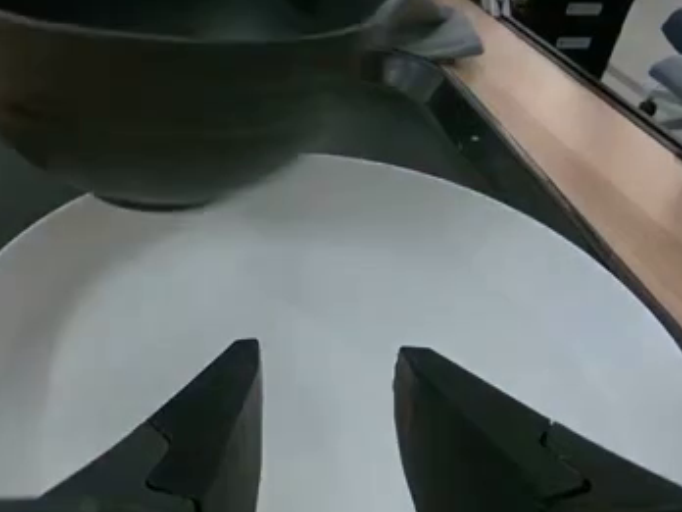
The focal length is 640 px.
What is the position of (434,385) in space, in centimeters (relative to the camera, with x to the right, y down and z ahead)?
(1.2, 1.7, 8.7)

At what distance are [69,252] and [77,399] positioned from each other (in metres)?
0.08

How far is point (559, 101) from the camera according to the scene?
0.50 metres

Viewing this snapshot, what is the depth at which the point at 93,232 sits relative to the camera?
0.902 feet

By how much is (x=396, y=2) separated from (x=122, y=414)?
390 millimetres

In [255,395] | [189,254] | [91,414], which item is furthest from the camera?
[189,254]

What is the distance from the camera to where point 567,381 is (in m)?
0.25

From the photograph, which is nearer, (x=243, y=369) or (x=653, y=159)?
(x=243, y=369)

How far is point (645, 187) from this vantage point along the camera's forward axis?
0.41m

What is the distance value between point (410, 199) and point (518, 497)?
25.8 cm

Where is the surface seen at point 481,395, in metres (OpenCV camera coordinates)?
(0.018, 0.018, 0.085)

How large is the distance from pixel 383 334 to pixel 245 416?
18.2cm

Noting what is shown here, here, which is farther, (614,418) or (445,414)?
(614,418)

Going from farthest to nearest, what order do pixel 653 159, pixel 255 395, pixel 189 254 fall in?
pixel 653 159, pixel 189 254, pixel 255 395

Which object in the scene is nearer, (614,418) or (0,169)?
(614,418)

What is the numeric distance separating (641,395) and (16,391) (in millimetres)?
226

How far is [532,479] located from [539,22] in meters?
0.77

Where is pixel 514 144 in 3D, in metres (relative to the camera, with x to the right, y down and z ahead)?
(0.097, -0.063, 0.372)

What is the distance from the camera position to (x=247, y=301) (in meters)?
0.26

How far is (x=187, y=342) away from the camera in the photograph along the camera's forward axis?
0.782 ft

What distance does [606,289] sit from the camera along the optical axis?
262mm

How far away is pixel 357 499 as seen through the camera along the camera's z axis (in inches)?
7.88

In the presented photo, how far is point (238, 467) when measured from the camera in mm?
74
